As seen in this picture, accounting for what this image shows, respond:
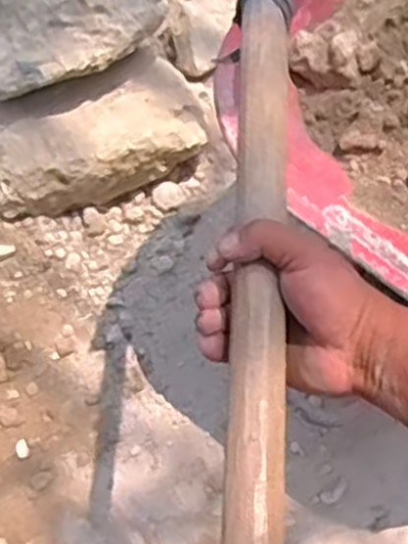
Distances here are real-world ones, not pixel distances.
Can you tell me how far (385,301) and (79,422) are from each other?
0.909 metres

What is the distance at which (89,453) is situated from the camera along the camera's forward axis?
1.240m

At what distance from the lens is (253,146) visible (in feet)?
1.616

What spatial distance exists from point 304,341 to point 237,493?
104 millimetres

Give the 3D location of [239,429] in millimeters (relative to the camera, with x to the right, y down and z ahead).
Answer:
(20, 88, 412)

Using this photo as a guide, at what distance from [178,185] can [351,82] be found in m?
0.547

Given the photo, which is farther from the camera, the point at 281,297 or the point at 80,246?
the point at 80,246

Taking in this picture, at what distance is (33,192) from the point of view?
128.7 cm

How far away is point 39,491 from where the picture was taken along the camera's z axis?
1.213 meters

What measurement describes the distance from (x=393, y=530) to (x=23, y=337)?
0.700m

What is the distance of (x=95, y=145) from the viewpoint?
1280 millimetres

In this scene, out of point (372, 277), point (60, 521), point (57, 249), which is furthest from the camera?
point (57, 249)

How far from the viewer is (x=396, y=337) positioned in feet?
1.362

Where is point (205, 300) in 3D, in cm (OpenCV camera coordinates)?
(0.1, 1.8, 45.6)

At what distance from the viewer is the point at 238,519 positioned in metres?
0.393

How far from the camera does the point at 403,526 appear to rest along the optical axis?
1162 millimetres

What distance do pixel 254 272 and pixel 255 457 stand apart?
0.113 meters

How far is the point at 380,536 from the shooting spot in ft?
3.787

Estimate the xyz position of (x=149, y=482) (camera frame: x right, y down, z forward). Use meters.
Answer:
(-0.090, 0.349, 1.225)

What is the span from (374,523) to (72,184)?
0.753 meters

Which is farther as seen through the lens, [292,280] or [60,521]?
[60,521]

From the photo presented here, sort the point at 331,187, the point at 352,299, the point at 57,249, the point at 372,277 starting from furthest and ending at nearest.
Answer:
the point at 57,249 > the point at 331,187 > the point at 372,277 > the point at 352,299

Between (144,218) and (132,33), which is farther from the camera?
(144,218)
